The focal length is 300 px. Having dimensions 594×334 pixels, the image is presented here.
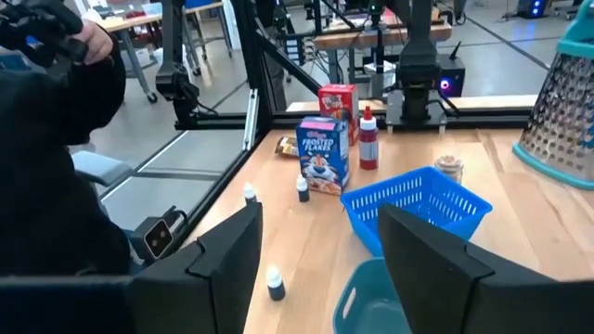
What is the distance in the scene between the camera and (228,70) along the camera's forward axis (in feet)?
14.121

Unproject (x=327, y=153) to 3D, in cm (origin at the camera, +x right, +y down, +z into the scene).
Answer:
(5.0, -1.9, 47.6)

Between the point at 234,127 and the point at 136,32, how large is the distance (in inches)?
160.54

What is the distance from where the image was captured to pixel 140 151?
9.032ft

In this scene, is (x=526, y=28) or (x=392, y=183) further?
(x=526, y=28)

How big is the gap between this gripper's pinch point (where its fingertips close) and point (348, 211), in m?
0.289

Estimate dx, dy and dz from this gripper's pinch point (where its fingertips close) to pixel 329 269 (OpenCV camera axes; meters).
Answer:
(0.033, 0.113, 0.274)

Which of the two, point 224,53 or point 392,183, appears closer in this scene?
point 392,183

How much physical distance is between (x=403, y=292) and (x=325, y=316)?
27.3cm

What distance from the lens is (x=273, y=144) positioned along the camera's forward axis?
2.320 ft

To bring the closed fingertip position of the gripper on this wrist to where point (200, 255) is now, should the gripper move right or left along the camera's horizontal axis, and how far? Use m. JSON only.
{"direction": "left", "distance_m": 0.032}

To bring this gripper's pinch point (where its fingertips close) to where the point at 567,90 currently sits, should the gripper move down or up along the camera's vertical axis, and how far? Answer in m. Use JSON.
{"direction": "up", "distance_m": 0.129}

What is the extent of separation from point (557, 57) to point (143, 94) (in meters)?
4.911

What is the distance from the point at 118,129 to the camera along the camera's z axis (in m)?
3.376

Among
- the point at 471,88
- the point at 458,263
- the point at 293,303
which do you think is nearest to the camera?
the point at 458,263

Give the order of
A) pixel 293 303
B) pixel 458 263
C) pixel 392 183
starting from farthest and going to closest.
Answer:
1. pixel 392 183
2. pixel 293 303
3. pixel 458 263

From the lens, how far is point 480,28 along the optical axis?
14.935 ft

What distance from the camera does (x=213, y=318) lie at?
0.200ft

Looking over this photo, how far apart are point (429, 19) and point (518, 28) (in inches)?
201.01

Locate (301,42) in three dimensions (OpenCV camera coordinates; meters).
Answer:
(0.038, -0.835, 2.036)

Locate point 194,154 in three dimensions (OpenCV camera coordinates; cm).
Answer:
(-84.6, -9.5, 252.3)

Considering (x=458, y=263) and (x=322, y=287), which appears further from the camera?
(x=322, y=287)

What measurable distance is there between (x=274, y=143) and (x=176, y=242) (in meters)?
0.332

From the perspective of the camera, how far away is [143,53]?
13.356 ft

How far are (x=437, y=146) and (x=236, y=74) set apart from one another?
381.1 cm

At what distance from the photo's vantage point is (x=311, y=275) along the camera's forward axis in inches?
14.97

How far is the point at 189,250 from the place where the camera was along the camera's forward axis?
2.72 inches
